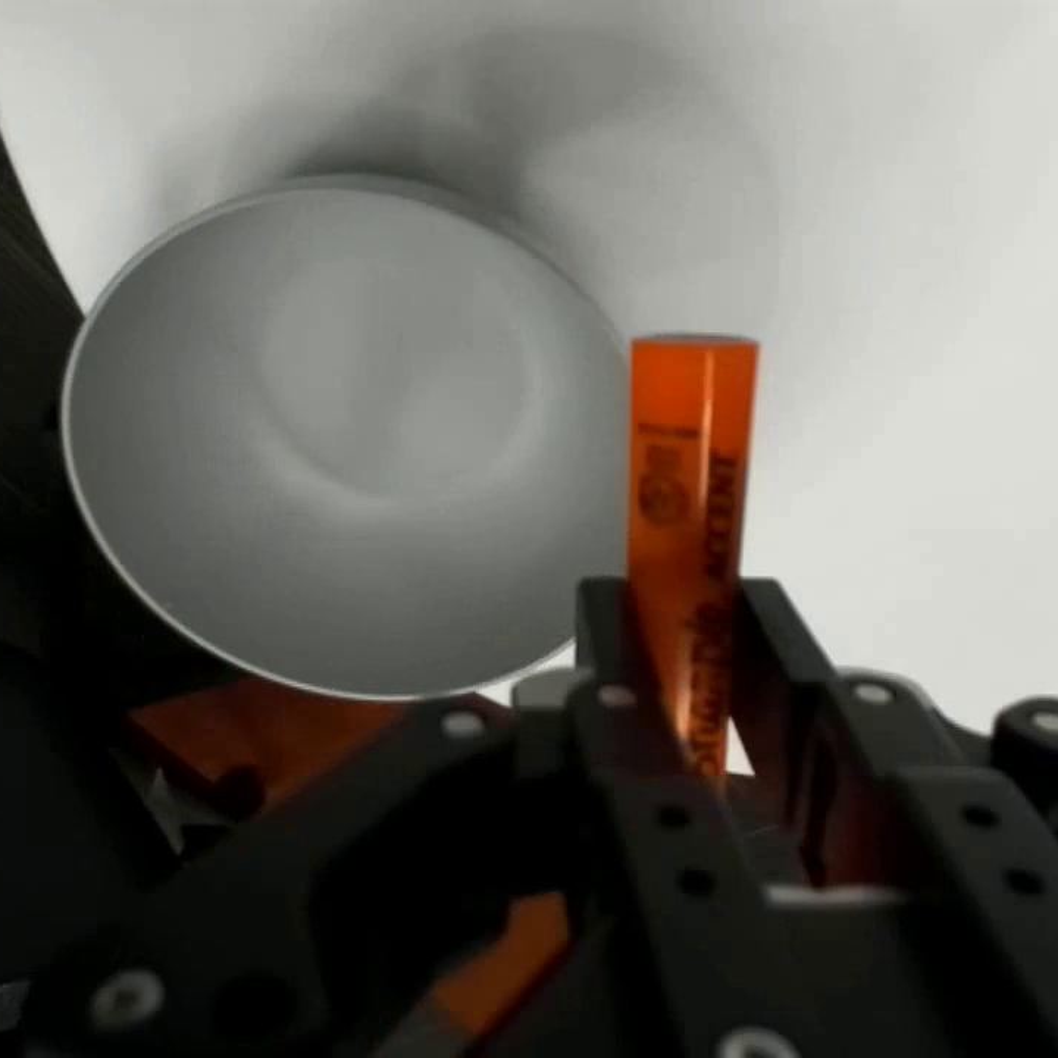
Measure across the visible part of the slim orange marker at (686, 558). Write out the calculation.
True size ≈ 1.6 cm
Edge pixels: (627, 557), (737, 559)
Apparent size = √((737 − 627)² + (559 − 557)²) = 110 px
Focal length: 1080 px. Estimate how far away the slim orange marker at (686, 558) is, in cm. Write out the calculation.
Distance from the camera = focal length × true size / apparent size = 1080 × 1.6 / 110 = 15.7 cm
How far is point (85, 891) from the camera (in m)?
0.995
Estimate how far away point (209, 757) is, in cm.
152.3
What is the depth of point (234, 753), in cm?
151.5
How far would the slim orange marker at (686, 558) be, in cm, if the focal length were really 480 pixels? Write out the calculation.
Distance from the camera = focal length × true size / apparent size = 480 × 1.6 / 110 = 7.0 cm
